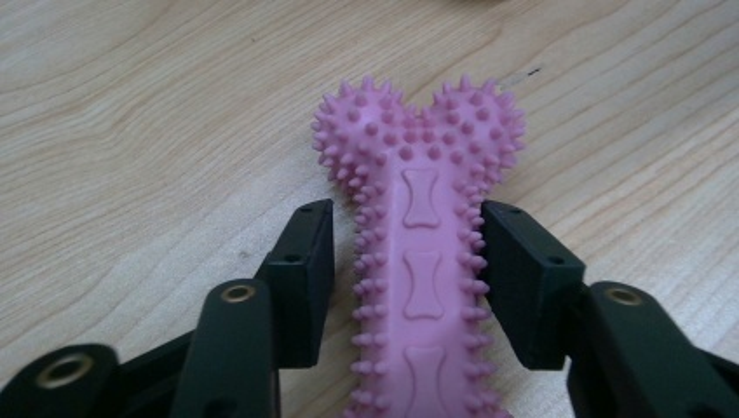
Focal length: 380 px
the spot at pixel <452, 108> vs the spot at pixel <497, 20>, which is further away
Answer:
spot at pixel <497, 20>
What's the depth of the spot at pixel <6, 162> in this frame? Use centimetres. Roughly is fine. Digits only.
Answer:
13
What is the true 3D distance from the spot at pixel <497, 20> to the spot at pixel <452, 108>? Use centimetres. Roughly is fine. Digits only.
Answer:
8
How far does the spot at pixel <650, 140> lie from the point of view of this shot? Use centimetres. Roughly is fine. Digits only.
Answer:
13
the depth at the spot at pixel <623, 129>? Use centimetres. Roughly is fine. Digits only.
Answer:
13
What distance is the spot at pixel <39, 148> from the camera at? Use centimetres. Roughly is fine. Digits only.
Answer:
13
